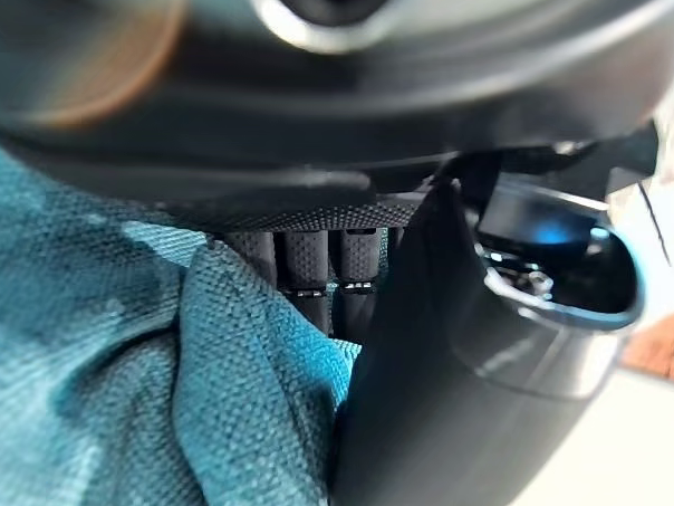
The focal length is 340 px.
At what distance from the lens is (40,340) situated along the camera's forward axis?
2.56 inches

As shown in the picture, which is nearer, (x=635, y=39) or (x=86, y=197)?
(x=635, y=39)

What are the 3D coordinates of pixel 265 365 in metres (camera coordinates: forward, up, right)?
(0.069, -0.023, -0.015)

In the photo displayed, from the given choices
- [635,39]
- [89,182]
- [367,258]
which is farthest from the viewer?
[367,258]

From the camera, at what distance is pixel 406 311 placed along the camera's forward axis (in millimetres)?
67

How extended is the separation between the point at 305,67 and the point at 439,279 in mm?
41

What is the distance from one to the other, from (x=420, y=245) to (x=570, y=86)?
1.33 inches

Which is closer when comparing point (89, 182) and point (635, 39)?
point (635, 39)

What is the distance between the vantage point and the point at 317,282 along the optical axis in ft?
0.375

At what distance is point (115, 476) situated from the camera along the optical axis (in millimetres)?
68

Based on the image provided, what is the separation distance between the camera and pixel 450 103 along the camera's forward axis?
1.96 inches

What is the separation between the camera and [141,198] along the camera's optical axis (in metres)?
0.068

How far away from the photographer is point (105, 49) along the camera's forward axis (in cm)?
4.6

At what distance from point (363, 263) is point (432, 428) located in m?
0.059

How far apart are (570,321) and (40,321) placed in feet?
0.309

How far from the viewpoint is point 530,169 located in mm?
61

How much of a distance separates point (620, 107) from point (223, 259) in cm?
7.7

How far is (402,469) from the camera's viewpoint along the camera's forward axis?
6.8 centimetres

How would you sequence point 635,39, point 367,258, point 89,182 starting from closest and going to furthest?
point 635,39
point 89,182
point 367,258

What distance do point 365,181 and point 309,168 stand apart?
0.013 m

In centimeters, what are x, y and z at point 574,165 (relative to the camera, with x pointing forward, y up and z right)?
(6.1, 1.6, 4.3)

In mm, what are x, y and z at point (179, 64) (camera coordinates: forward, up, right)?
(47, 25, -21)
